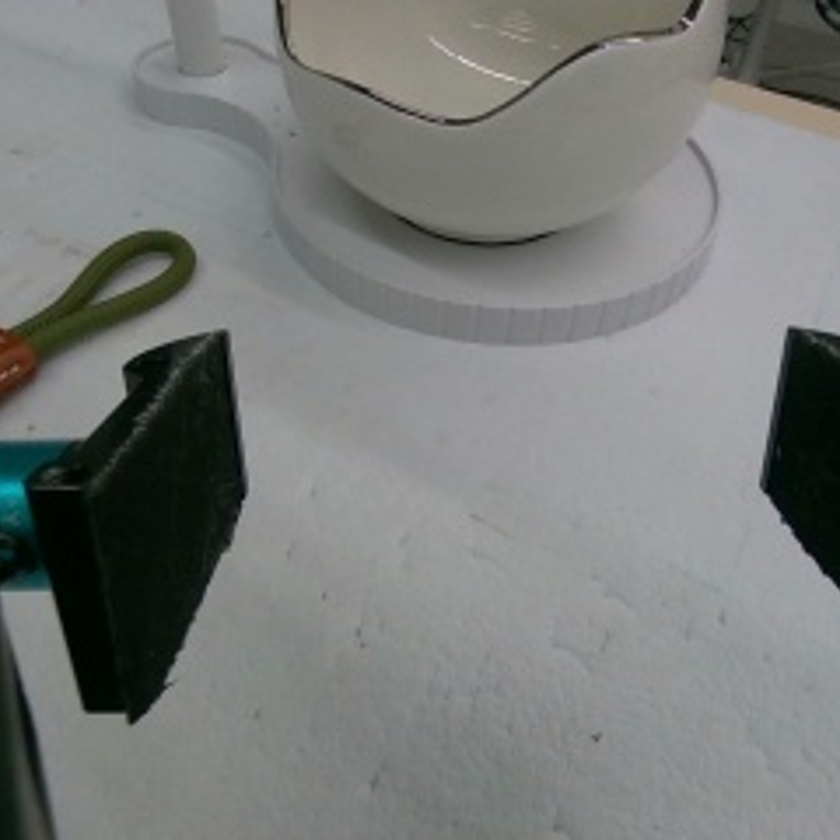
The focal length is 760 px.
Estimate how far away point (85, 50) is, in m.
0.361
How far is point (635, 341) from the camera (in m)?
0.245
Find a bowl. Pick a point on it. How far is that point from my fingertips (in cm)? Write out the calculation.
Where the fingertips would meet: pixel (503, 463), depth ≈ 11.2 cm
Bowl: pixel (498, 113), depth ≈ 19.0 cm
Ahead = object depth - fingertip depth = 19.0 - 11.2 = 7.8 cm
Right of the fingertips ≈ 0.5 cm
Down from the fingertips ≈ -8.3 cm
Distance = √(ahead² + right² + down²) = √(7.8² + 0.5² + (-8.3)²) = 11.4 cm
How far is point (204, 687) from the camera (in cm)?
16.5
